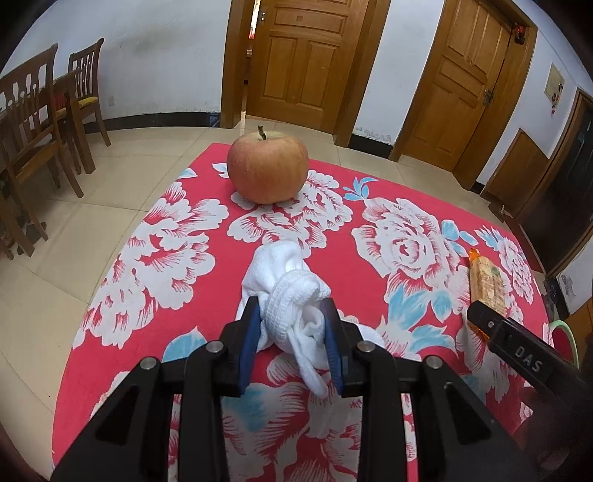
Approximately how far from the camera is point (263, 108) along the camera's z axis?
1.68 m

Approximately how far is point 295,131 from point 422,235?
5.494 feet

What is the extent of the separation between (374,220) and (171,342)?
0.664 ft

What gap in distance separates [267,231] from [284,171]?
5.0 centimetres

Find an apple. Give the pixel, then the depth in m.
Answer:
(268, 167), 0.165 m

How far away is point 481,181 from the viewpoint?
5.331 feet

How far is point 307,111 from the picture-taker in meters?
1.62

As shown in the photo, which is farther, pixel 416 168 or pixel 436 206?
pixel 416 168

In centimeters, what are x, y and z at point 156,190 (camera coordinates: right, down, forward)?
(-70.6, -28.2, 100.2)

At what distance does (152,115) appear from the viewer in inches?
54.74

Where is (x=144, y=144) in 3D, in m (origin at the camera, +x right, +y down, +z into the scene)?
(-1.082, -0.733, 1.277)

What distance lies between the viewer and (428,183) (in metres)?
1.54

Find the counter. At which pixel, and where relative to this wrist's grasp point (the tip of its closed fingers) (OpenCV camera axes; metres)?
(155, 296), offset (-0.092, -0.001, -0.001)

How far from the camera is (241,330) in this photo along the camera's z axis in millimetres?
88

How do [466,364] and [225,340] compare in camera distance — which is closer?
[225,340]

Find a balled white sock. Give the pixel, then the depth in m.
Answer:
(292, 296), 0.107 m

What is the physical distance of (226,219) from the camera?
0.18 m

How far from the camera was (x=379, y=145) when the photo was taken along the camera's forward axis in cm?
155.1

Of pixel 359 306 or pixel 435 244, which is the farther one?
pixel 435 244

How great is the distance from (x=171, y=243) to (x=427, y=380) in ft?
0.59
